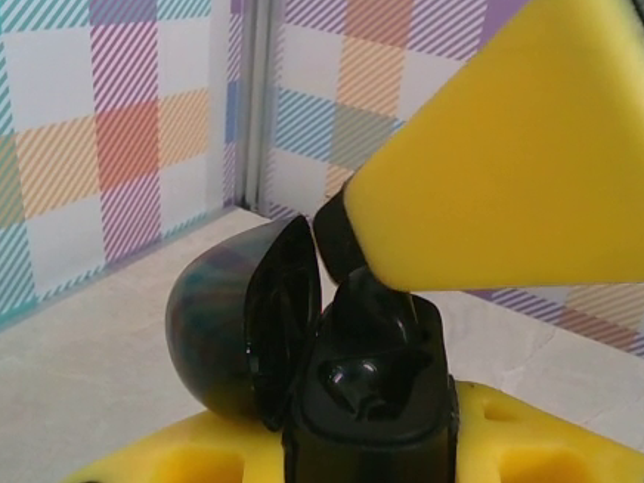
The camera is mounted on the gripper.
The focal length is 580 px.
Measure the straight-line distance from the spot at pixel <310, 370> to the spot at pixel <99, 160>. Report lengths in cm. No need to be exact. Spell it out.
Sixty-one centimetres

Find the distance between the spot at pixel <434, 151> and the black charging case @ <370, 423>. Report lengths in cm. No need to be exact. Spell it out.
Three centimetres

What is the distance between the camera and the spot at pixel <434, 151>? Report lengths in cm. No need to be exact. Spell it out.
Six centimetres

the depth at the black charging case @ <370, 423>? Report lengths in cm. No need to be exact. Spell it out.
Seven centimetres

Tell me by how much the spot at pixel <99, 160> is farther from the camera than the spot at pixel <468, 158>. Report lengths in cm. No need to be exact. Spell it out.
Fifty-seven centimetres

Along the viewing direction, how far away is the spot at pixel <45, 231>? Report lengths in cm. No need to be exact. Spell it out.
Sixty centimetres

